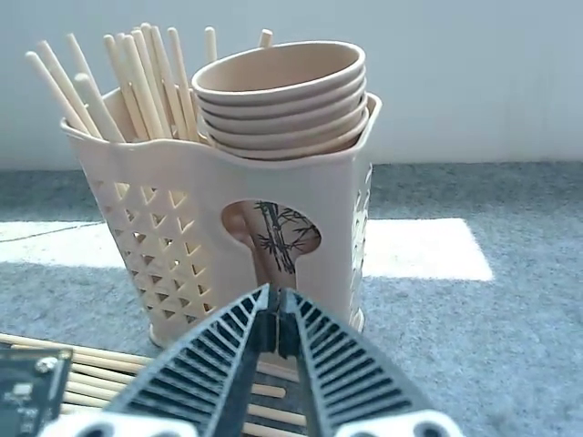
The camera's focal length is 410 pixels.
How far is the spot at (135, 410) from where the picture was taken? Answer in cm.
That's 8.1 cm.
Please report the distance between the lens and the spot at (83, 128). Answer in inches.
Around 7.9 in.
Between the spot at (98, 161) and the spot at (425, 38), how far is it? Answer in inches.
Around 13.2 in.
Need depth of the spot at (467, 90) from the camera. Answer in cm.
About 43.2 cm.
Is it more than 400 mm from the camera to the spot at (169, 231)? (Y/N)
N.
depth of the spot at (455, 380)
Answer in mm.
253 mm from the camera.
